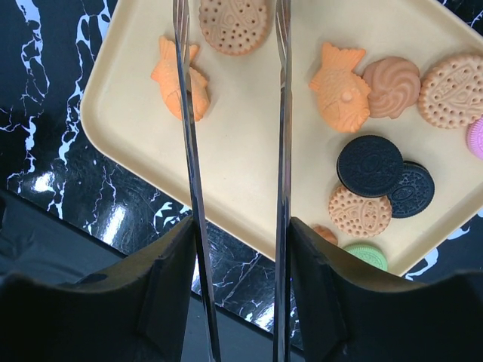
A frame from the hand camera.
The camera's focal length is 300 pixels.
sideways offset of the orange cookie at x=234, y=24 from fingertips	0.5 cm to the left.
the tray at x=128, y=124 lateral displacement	9.6 cm to the left.
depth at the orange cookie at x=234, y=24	20.2 cm.
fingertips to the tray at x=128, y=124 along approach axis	11.8 cm.
